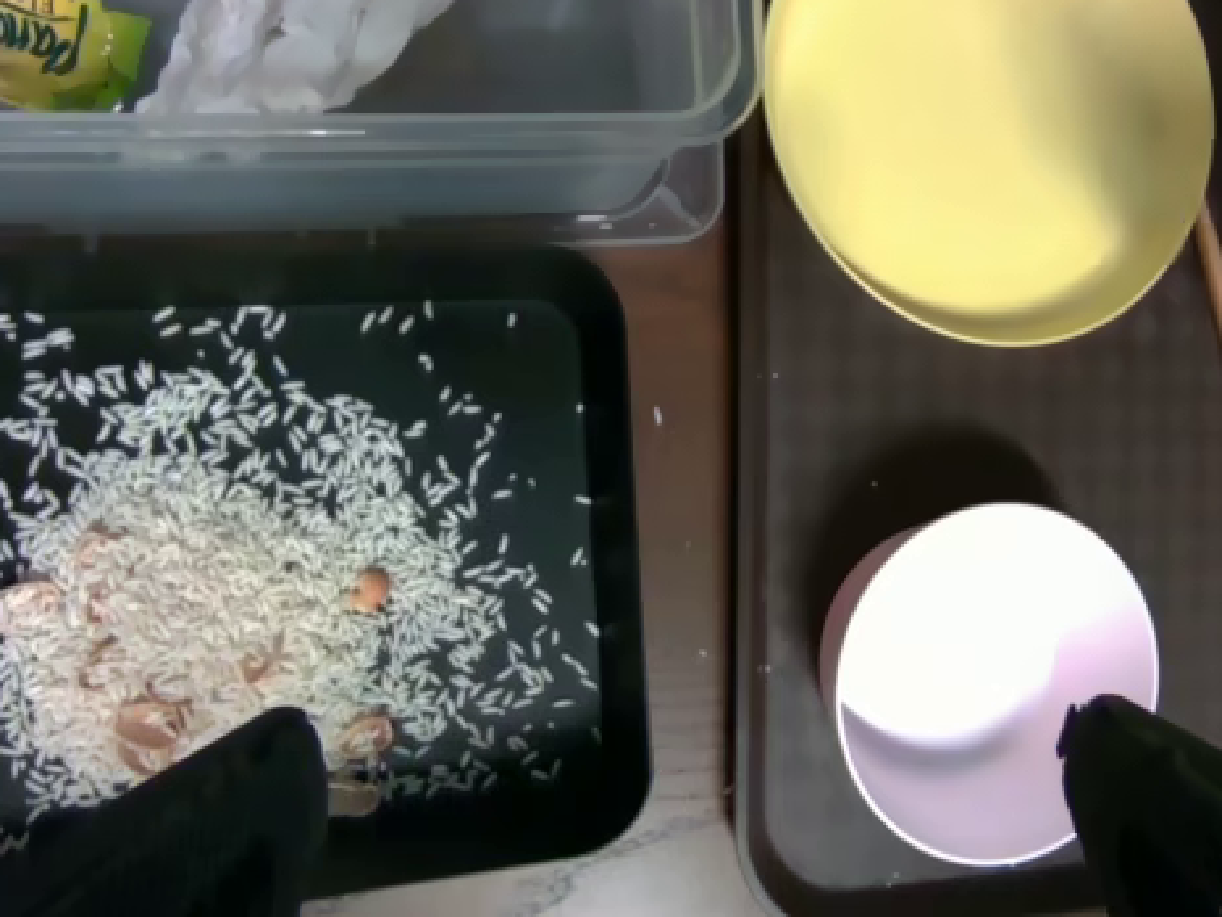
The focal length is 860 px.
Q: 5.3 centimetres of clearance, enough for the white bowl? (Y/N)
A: N
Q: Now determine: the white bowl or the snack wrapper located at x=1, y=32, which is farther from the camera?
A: the white bowl
